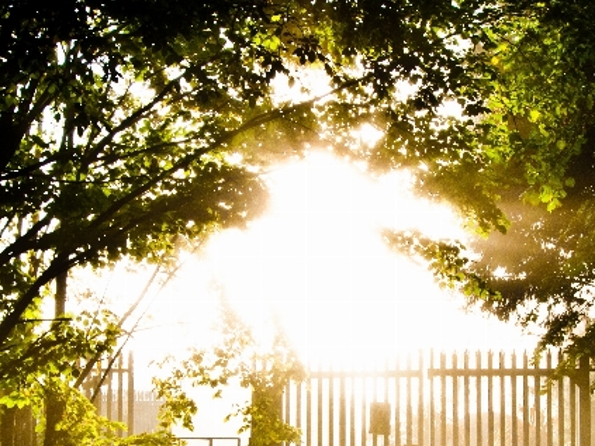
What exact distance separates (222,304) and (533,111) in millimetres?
3371

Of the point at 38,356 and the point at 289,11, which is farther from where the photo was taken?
the point at 38,356

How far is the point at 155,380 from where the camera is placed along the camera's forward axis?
7.88 meters

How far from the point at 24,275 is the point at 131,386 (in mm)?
7335

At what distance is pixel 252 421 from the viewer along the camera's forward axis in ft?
27.0

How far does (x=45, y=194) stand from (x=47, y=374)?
2.64 m

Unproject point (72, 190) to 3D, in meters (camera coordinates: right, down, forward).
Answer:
(-1.25, -0.17, 4.80)

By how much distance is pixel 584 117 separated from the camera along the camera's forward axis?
9.98m

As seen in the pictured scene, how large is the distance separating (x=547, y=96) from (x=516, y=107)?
239 mm

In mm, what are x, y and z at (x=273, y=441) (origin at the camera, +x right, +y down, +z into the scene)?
(-244, 2204, 8399)

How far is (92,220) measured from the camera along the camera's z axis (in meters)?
5.03

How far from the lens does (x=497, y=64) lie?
6250 millimetres

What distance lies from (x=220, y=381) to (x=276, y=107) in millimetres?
3065

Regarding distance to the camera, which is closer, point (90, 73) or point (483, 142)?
point (90, 73)

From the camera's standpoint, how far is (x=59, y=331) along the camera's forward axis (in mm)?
6345

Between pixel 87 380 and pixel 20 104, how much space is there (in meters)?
6.72

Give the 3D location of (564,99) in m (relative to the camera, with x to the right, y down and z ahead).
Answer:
(1.97, -0.91, 6.20)

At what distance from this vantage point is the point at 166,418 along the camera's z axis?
779 centimetres

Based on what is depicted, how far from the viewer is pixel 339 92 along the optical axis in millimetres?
4969

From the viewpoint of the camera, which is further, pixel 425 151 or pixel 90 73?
pixel 425 151

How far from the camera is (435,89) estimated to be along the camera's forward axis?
4766 mm
